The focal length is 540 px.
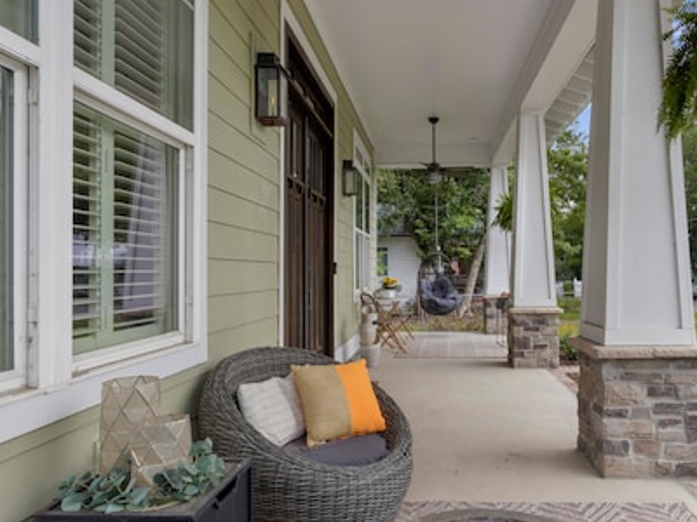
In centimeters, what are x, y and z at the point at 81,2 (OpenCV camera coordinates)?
(-80, -78, 181)

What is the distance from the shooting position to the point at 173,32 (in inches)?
95.1

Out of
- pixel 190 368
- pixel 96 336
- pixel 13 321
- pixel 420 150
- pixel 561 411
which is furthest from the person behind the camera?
pixel 420 150

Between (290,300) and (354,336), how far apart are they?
2.89 meters

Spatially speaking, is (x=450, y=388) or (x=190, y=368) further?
(x=450, y=388)

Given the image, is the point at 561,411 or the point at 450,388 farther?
the point at 450,388

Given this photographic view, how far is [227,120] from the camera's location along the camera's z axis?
2.89 metres

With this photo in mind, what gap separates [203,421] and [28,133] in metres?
1.25

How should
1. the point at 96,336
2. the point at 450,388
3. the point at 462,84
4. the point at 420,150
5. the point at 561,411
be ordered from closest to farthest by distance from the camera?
1. the point at 96,336
2. the point at 561,411
3. the point at 450,388
4. the point at 462,84
5. the point at 420,150

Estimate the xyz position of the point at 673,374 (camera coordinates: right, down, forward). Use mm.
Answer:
(1788, 628, 2706)

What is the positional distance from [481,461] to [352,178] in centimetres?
412

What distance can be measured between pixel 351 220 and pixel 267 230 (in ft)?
11.5

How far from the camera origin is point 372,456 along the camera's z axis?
2.35m

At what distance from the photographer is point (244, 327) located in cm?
311

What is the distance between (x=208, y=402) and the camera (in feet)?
7.55

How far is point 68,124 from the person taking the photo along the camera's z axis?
1.67 meters

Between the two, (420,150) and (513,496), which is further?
(420,150)

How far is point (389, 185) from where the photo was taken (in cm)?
1572

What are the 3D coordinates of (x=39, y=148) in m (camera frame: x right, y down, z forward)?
(-0.80, -0.29, 1.57)

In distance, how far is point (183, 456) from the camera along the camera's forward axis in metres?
1.58

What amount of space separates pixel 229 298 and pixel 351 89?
14.5 ft

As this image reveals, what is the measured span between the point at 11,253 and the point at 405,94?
5962 millimetres

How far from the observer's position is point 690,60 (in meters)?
2.29
